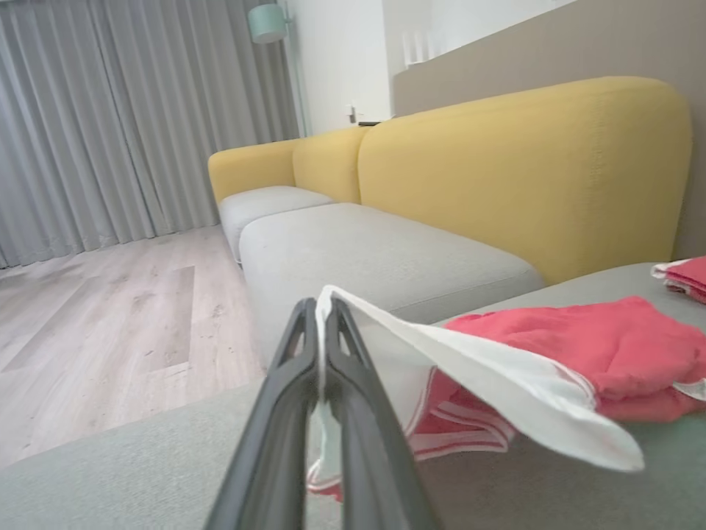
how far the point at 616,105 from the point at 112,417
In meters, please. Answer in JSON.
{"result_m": 1.378}

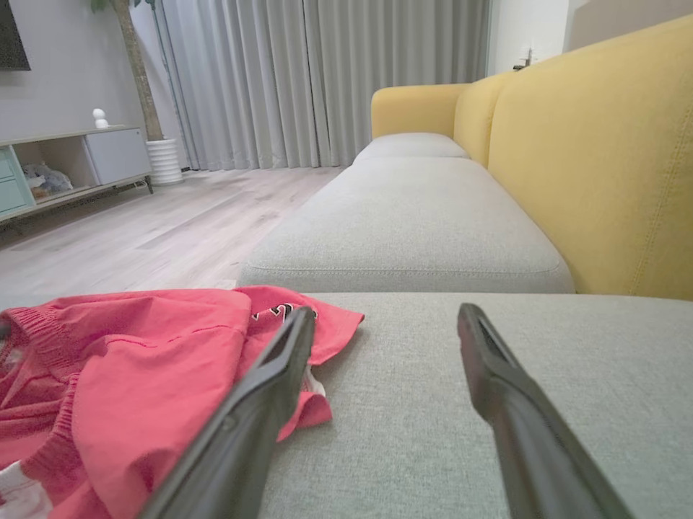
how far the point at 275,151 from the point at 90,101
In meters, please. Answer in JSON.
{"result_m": 1.471}

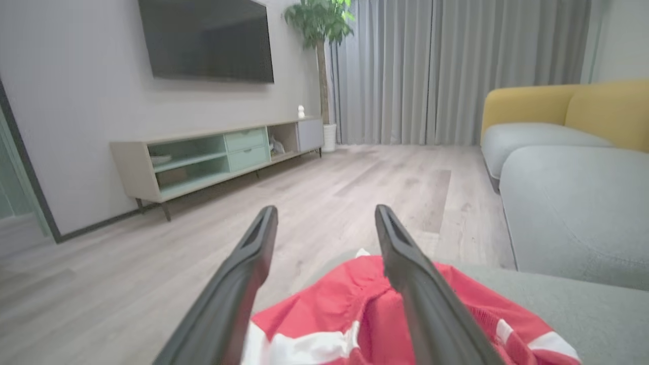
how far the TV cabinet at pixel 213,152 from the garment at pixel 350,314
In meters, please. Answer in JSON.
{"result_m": 1.940}

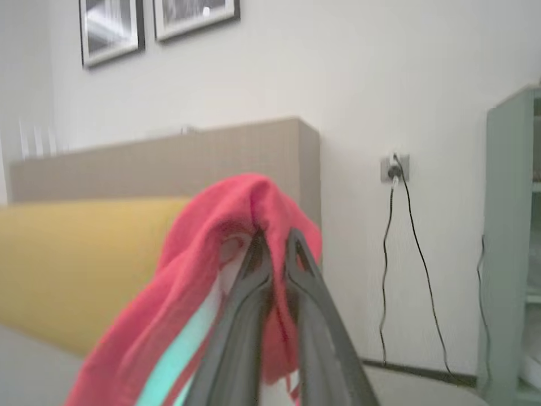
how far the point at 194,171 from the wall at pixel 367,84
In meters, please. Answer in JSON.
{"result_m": 0.696}

